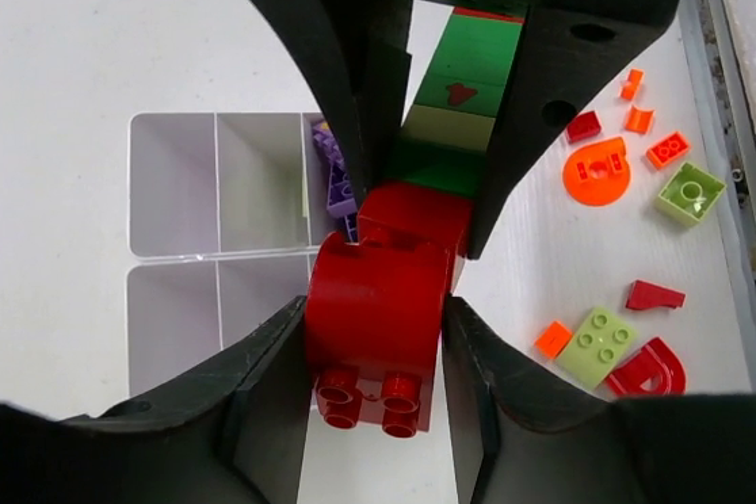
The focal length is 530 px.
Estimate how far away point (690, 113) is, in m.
0.383
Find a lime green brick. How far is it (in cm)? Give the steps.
Location: (599, 344)
Opposite edges: (574, 377), (619, 319)
Span in pixels = sqrt((619 - 574)^2 + (377 - 319)^2) = 73 px
Real span ≈ 4.9 cm
Depth = focal length * real span / span in pixels = 530 * 4.9 / 73 = 35.6 cm
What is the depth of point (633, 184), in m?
0.382
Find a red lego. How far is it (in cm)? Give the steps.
Location: (646, 296)
Opposite edges: (629, 295), (684, 295)
Span in pixels = 684 - 629 = 55 px
Real span ≈ 3.5 cm
Depth = focal length * real span / span in pixels = 530 * 3.5 / 55 = 33.7 cm
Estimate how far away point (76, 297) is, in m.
0.472
